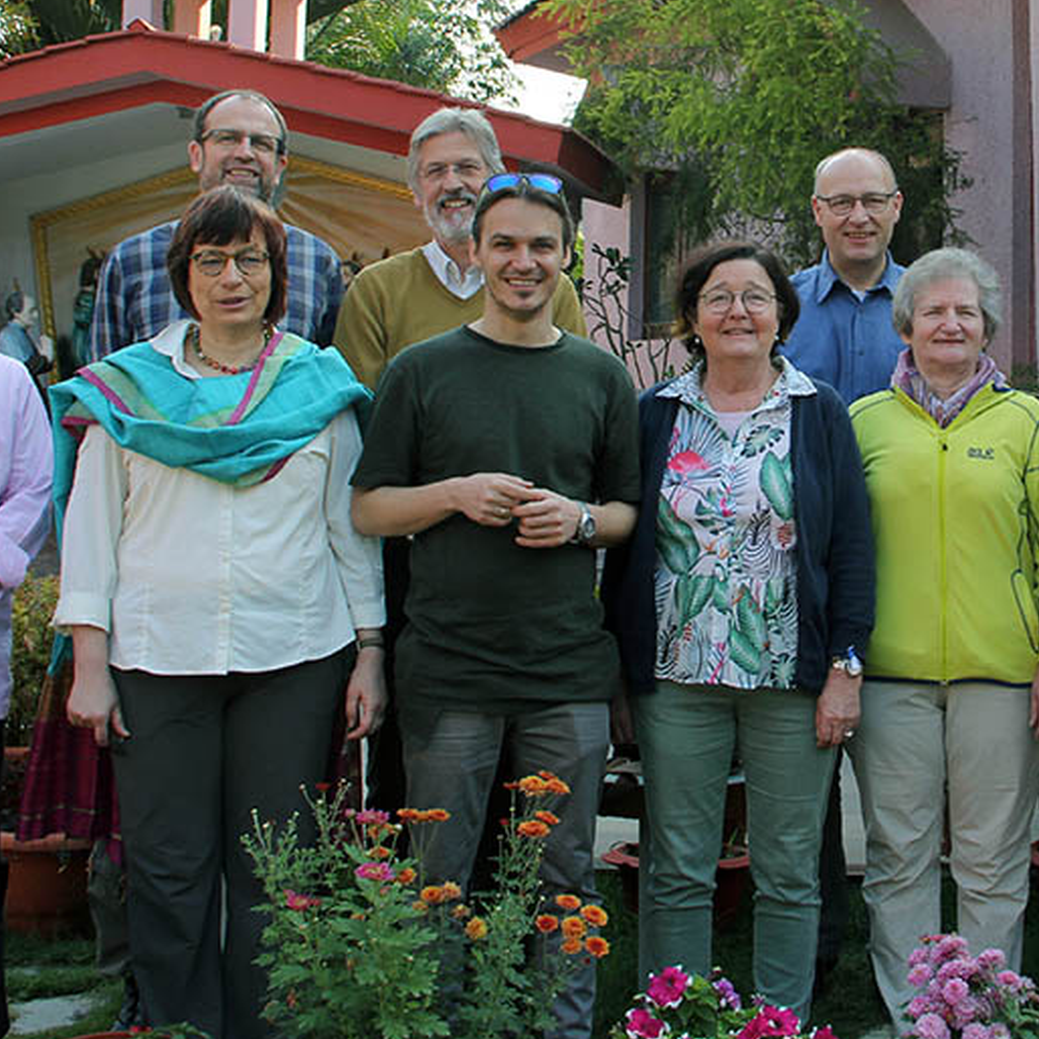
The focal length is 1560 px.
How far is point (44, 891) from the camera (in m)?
4.996
